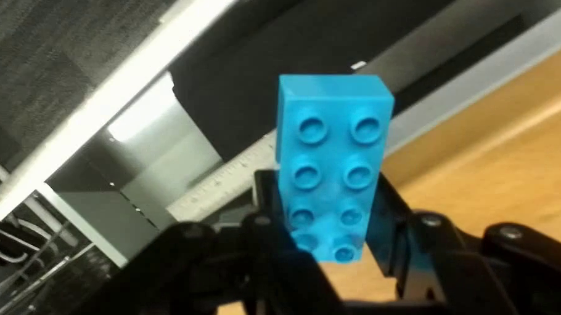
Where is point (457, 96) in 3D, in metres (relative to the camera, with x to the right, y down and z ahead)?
(0.081, -0.028, 0.218)

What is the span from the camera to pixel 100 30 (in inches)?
46.28

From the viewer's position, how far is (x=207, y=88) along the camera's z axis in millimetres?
298

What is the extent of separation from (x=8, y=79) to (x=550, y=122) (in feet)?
4.63

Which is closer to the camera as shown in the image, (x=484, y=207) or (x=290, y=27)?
(x=484, y=207)

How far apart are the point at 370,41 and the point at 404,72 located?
2.8 centimetres

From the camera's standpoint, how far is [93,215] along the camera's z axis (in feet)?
1.12

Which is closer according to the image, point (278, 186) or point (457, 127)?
point (278, 186)

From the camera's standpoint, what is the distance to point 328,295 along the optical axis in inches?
3.50

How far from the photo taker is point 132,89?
260 millimetres

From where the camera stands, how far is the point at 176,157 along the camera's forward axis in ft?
1.18

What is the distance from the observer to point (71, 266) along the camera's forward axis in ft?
1.75

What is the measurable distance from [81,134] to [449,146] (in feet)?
0.69

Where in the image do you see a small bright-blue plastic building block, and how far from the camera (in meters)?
[334, 154], 0.147 meters

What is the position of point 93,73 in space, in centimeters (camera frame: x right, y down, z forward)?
(-51.8, -23.3, 122.6)

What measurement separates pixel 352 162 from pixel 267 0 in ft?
0.52

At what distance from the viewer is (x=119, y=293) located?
0.298 ft

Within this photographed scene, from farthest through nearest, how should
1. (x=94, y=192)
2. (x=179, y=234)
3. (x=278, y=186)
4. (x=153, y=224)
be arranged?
(x=153, y=224), (x=94, y=192), (x=278, y=186), (x=179, y=234)
